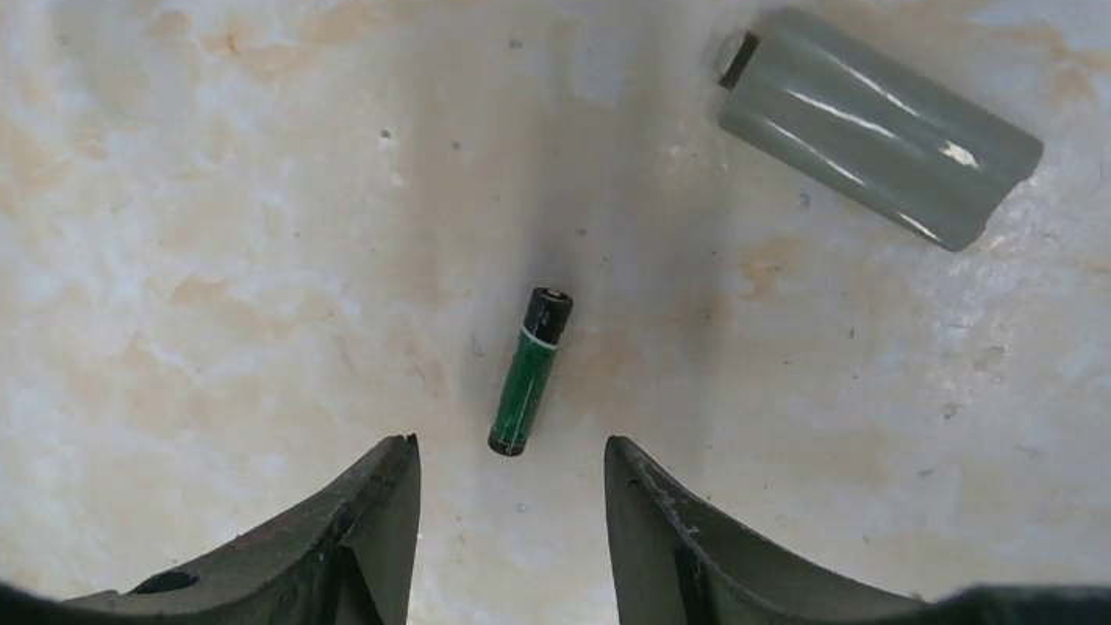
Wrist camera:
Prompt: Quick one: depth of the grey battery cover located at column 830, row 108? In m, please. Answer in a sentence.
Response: In camera coordinates, the grey battery cover located at column 830, row 108 has a depth of 0.129 m.

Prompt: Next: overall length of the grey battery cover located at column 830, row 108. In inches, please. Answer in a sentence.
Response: In the real world, the longest dimension of the grey battery cover located at column 830, row 108 is about 2.3 in.

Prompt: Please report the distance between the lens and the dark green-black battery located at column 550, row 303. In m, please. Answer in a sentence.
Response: From the lens, the dark green-black battery located at column 550, row 303 is about 0.157 m away.

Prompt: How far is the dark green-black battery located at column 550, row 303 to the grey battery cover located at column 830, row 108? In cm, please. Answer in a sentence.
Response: Measured point to point, the dark green-black battery located at column 550, row 303 and the grey battery cover located at column 830, row 108 are 6.9 cm apart.

